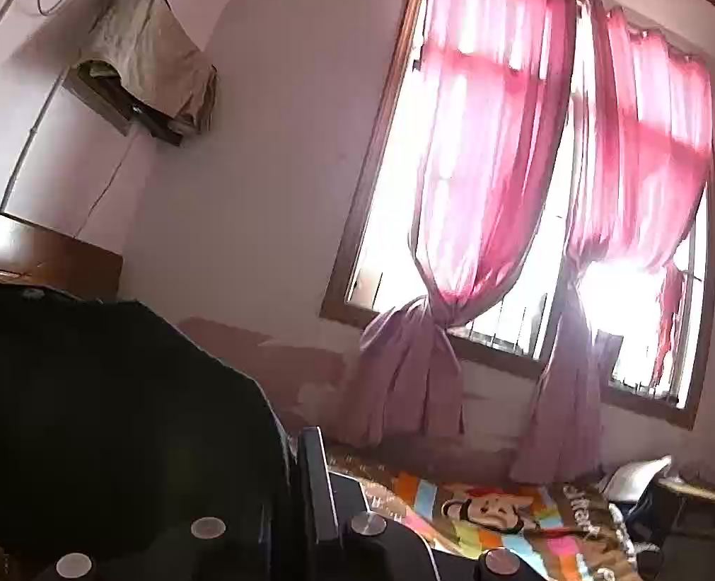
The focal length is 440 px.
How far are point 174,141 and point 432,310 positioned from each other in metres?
1.31

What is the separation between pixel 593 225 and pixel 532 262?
30.7cm

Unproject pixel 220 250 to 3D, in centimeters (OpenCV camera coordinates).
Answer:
(-54.4, -16.7, 167.7)

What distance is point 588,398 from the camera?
145.5cm

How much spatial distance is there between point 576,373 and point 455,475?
59.7 cm

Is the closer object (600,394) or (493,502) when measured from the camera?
(493,502)

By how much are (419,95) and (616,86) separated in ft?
3.09

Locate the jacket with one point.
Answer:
[45,403]

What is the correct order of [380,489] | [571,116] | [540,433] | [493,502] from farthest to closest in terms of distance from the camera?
[571,116]
[540,433]
[493,502]
[380,489]

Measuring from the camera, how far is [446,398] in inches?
59.19

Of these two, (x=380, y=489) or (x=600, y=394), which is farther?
(x=600, y=394)

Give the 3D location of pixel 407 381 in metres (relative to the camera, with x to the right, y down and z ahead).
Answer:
(0.179, 0.310, 1.486)

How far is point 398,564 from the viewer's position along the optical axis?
65 millimetres

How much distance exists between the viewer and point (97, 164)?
4.494 feet

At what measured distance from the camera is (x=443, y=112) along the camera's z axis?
5.342 ft

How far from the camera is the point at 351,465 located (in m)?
1.29

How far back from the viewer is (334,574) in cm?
6.7

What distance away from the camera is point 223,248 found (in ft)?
5.50
